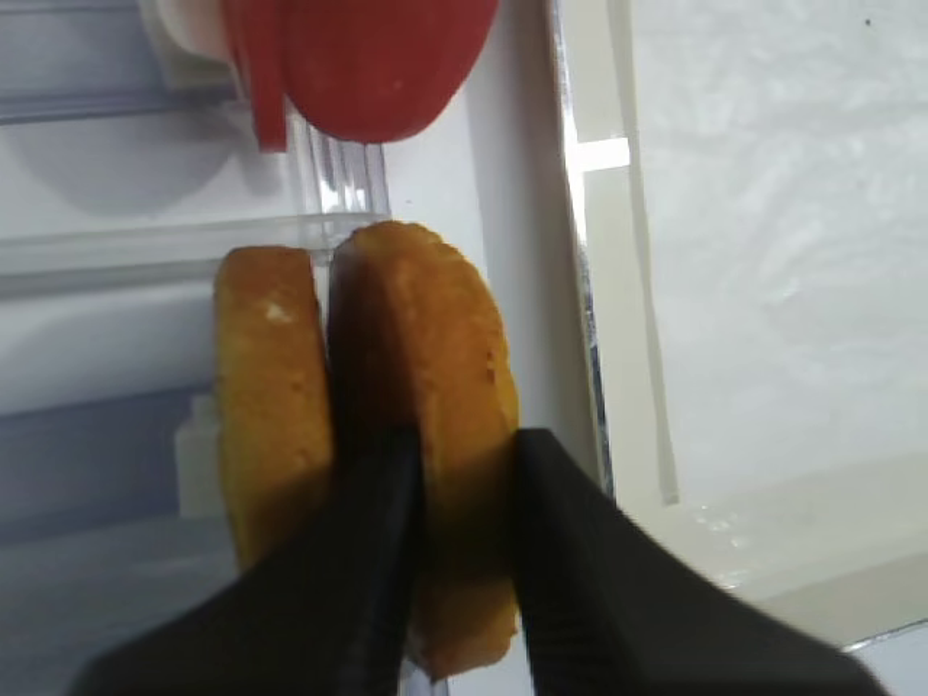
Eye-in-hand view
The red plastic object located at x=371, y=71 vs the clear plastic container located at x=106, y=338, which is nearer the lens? the red plastic object
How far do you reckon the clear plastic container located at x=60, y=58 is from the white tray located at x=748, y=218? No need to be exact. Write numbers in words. twenty-one centimetres
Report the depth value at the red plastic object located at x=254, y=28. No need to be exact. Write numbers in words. fifteen centimetres
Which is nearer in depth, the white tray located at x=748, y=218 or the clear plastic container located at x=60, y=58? the clear plastic container
